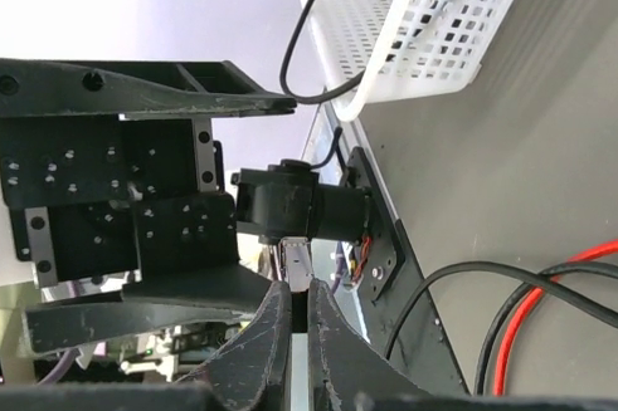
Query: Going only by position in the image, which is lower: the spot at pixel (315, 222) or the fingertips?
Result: the fingertips
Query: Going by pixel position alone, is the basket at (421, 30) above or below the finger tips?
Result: above
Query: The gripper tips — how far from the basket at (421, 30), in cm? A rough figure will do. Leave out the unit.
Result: 25
